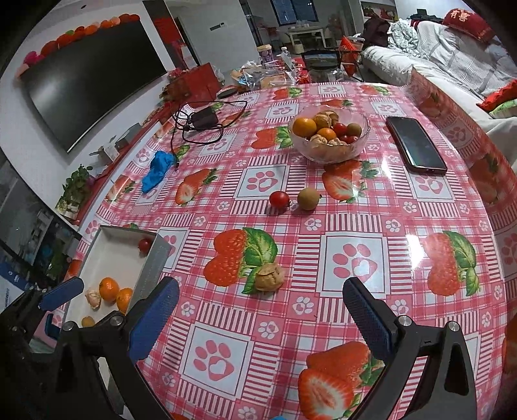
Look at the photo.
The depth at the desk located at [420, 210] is 18.8 centimetres.
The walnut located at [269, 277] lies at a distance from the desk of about 20.1 centimetres.
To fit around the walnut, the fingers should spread 2.7 centimetres.
